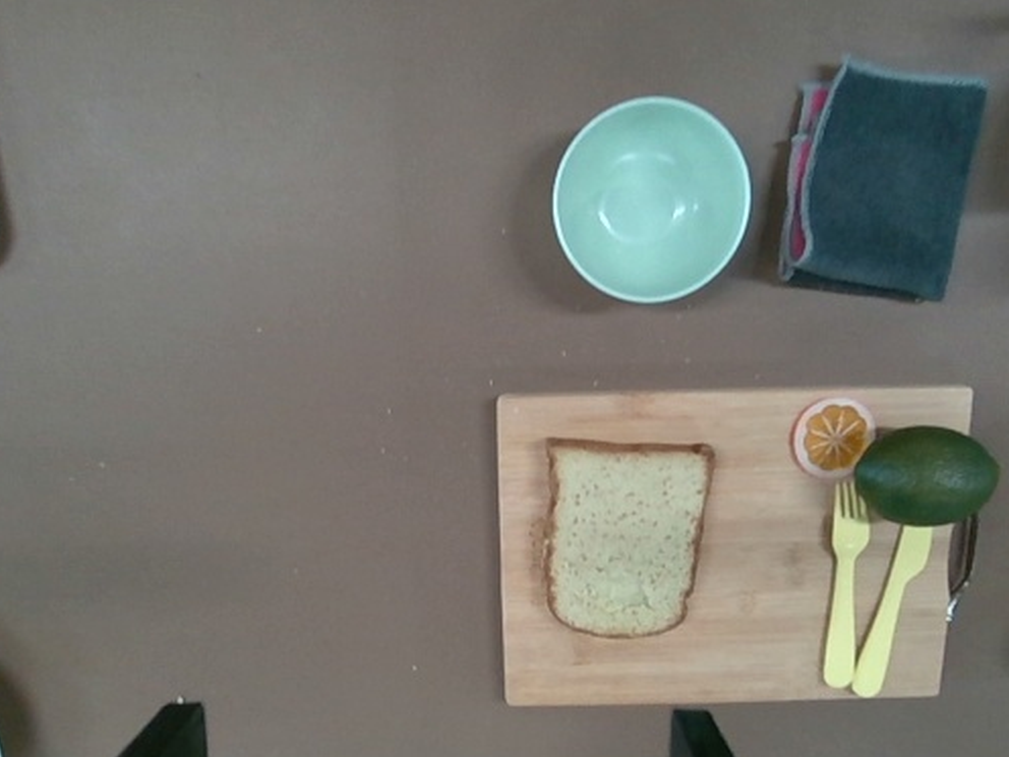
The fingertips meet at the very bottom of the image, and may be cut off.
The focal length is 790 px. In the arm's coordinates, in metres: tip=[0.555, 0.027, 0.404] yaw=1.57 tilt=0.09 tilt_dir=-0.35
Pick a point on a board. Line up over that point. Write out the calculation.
Board: pixel (737, 546)
Where the gripper would land: (493, 411)
Offset right in the picture ~ 0.175 m
Offset up in the picture ~ -0.099 m
Picture right, in the arm's axes = (cos(yaw), sin(yaw)) = (cos(1.57), sin(1.57)) = (0.001, 1.000)
Picture up, in the arm's axes = (-sin(yaw), cos(yaw)) = (-1.000, 0.001)
Move = offset right * picture right + offset up * picture up = 0.175 * (0.001, 1.000) + (-0.099) * (-1.000, 0.001) = (0.099, 0.175) m
Goal = tip + move = (0.555, 0.027) + (0.099, 0.175) = (0.654, 0.202) m
Distance to move = sqrt(0.099**2 + 0.175**2) = 0.201 m
Already lined up (within 0.02 m)? 0.201 >= 0.02, so no
